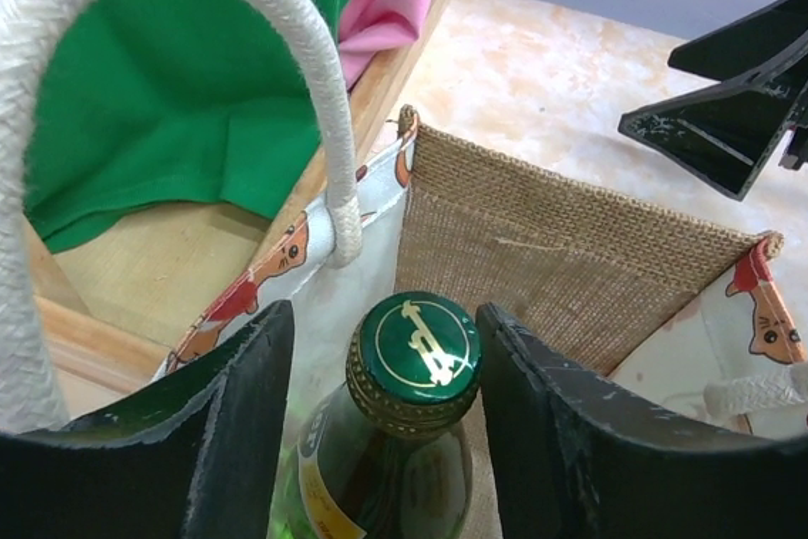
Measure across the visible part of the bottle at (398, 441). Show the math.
True size ≈ 5.1 cm
Endpoints: (302, 429), (468, 450)
Size in the image = √((468 - 302)² + (450 - 429)²) = 167 px
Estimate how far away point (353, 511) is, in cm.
15.3
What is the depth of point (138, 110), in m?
0.33
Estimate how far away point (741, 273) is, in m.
0.18
